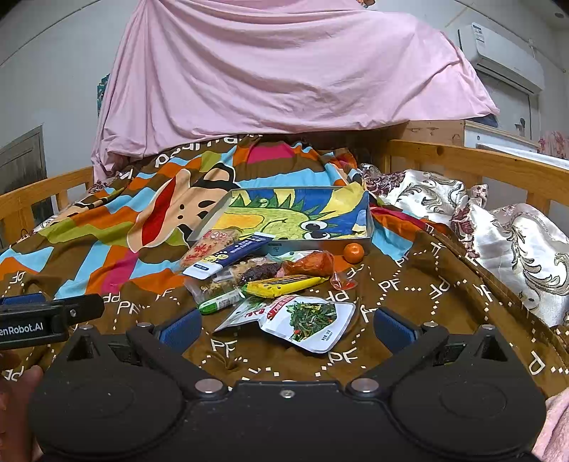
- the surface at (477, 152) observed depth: 43.0cm
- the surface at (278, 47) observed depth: 76.8cm
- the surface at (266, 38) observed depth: 75.7cm
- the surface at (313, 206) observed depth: 64.3cm
